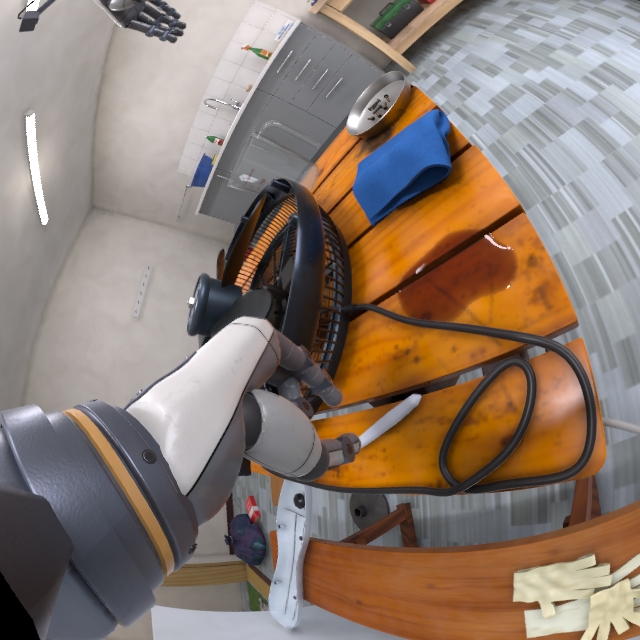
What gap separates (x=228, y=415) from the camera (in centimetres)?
8.0

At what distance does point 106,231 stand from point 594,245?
14.635ft

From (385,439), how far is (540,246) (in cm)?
20.1

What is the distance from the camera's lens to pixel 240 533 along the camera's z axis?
1783 millimetres

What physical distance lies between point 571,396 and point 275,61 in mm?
2259

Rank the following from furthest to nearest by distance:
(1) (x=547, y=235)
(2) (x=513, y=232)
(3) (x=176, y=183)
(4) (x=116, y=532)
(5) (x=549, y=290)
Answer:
(3) (x=176, y=183) > (1) (x=547, y=235) > (2) (x=513, y=232) > (5) (x=549, y=290) > (4) (x=116, y=532)

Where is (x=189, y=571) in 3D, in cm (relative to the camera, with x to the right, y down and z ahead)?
(-125.0, 241.0, 163.7)

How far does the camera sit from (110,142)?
2.006 metres

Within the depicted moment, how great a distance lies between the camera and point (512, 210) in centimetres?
16.3

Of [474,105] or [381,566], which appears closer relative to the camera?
[381,566]

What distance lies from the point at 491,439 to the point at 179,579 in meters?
3.126

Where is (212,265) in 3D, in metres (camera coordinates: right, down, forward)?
(-1.504, -0.763, 3.606)

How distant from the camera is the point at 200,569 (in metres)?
1.704

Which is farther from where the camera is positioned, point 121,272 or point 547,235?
point 121,272

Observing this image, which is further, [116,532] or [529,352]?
[529,352]

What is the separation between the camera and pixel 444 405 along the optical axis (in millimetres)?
187

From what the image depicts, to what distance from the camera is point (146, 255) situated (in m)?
3.064

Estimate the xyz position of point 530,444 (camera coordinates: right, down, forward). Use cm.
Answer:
(13.0, 7.7, 12.3)

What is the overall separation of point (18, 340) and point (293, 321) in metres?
3.134

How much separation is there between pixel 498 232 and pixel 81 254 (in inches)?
157.25

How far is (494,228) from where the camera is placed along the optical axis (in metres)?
0.183

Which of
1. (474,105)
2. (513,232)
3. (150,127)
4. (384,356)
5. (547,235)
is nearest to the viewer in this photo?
(513,232)

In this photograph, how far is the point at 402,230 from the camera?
0.866 feet
